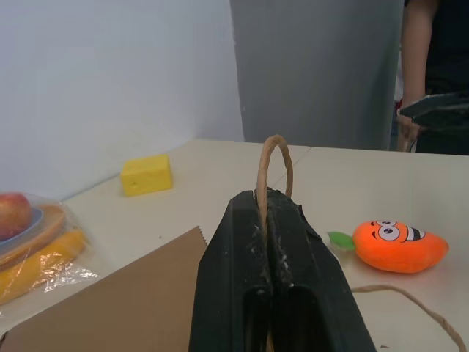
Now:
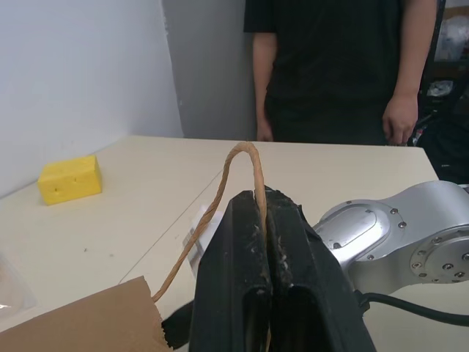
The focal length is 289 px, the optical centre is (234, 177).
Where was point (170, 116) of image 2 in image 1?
[233, 122]
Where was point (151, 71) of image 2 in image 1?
[218, 78]
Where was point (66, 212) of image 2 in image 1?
[142, 203]
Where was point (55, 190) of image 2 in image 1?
[133, 183]
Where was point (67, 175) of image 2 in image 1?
[144, 171]
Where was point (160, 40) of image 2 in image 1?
[227, 50]
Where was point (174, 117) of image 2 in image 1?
[237, 122]
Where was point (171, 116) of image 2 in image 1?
[234, 122]
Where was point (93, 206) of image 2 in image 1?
[165, 199]
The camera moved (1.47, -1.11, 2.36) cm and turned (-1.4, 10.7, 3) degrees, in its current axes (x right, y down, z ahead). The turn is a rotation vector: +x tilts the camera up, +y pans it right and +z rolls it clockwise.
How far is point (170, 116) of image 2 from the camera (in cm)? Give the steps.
In image 1: (233, 122)
Lens distortion: small
With the camera's turn undone = (233, 122) rotated by (1.4, -10.7, -3) degrees = (175, 115)
Parallax in x = 175 - 170 = 5 px, too small to triangulate
Estimated depth ~ 106.4 cm
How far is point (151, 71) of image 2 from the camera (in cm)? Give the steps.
In image 1: (218, 78)
Lens distortion: small
With the camera's turn undone = (218, 78) rotated by (1.4, -10.7, -3) degrees = (157, 69)
Parallax in x = 157 - 151 = 6 px, too small to triangulate
Estimated depth ~ 92.6 cm
